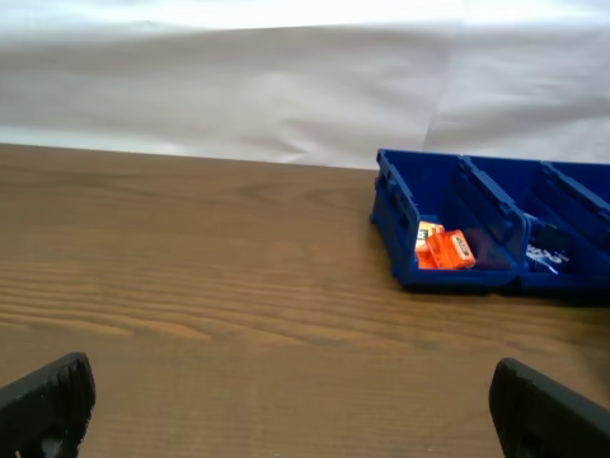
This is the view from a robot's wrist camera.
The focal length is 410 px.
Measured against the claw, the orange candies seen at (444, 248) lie right.
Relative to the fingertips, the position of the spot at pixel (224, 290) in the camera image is higher.
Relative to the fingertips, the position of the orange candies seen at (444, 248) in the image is higher.
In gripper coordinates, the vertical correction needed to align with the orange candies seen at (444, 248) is 11.7 cm down.
